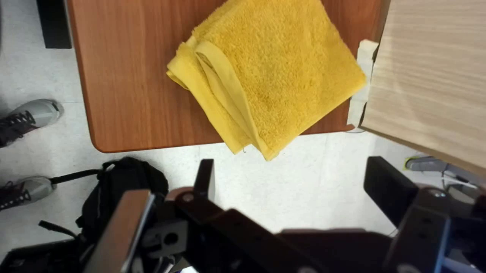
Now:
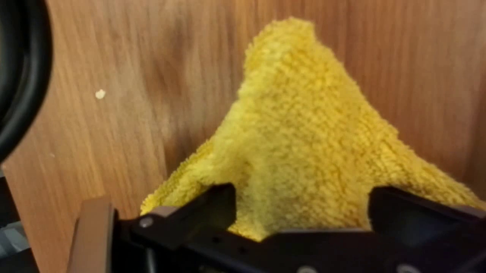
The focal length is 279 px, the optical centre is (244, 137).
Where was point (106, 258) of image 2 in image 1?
on the gripper
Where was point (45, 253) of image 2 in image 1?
[94, 73]
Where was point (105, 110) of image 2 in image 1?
out of view
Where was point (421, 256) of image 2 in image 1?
on the gripper
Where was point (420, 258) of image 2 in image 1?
on the gripper
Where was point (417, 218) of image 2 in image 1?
on the gripper
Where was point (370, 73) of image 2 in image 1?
out of view
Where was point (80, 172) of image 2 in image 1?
[131, 13]
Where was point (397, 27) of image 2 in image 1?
out of view
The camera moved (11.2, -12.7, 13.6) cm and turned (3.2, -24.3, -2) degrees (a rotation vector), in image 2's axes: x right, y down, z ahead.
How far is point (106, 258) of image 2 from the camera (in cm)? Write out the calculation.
Same point in image 1: it moves with the camera, so can't triangulate
Depth ≈ 8.1 cm
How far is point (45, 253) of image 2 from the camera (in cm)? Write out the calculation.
Same point in image 1: (94, 73)
Lens distortion: small
Corrected for the turn = (94, 73) rotated by (-3.2, 24.3, 2) degrees = (227, 93)
Disparity in x = 227 - 45 = 182 px
Pixels from centre = 227 - 244 = -17 px
Depth = (focal length · move right - pixels from centre · move ahead) / disparity = (279 · 11.2 - (-17) · 13.6) / 182 = (3124.8 - (-231.2)) / 182 = 3356 / 182 = 18.4 cm
